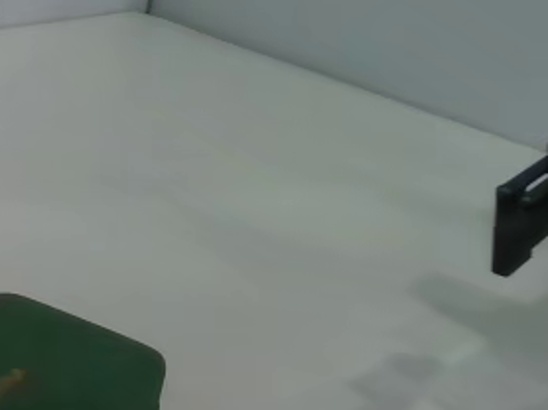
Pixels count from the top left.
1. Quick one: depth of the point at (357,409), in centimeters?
44.5 centimeters
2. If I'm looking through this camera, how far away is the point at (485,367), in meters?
0.507 meters
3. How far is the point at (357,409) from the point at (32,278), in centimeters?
13.9 centimeters
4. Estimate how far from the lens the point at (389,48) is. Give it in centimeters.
90.9 centimeters
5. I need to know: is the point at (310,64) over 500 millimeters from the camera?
Yes
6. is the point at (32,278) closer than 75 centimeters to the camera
Yes
